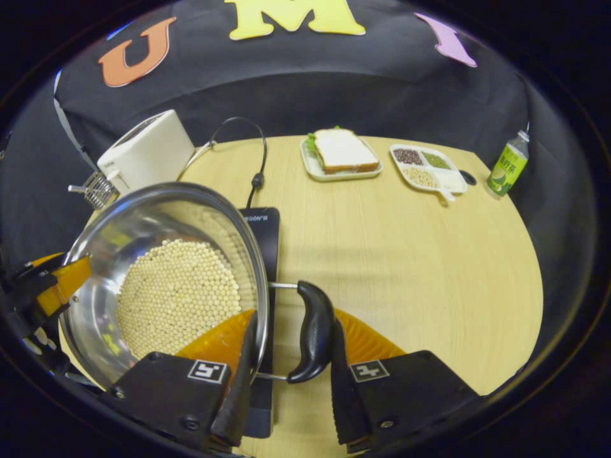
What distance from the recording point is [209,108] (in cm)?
45.2

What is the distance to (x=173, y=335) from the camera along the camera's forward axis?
0.15 meters

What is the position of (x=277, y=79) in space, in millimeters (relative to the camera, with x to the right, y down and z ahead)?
(-61, -456, 407)

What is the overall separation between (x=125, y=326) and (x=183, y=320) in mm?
94

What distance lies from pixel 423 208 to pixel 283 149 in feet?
1.09

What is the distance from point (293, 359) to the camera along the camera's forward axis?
18.9cm

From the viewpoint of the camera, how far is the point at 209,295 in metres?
0.18

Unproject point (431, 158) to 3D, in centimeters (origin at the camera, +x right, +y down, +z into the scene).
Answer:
(30.2, -19.0, 39.1)

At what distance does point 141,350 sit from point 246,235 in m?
0.20

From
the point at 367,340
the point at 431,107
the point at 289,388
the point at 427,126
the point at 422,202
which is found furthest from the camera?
the point at 427,126

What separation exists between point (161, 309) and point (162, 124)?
1.349 feet

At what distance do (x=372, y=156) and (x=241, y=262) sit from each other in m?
0.32

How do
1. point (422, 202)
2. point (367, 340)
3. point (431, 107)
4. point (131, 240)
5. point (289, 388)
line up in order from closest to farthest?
point (367, 340) < point (289, 388) < point (131, 240) < point (422, 202) < point (431, 107)

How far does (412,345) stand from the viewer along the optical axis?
0.625ft

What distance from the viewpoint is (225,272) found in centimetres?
19.4

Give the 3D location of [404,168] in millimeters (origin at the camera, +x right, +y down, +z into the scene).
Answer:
(202, -137, 365)

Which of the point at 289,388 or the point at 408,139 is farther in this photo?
the point at 408,139

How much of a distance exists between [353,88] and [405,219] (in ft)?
1.46

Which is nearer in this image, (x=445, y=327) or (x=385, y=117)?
(x=445, y=327)

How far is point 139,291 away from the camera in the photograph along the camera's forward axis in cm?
17.5

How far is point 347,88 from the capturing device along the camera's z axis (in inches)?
17.05

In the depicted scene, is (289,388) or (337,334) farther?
(289,388)

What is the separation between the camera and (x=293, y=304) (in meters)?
0.23
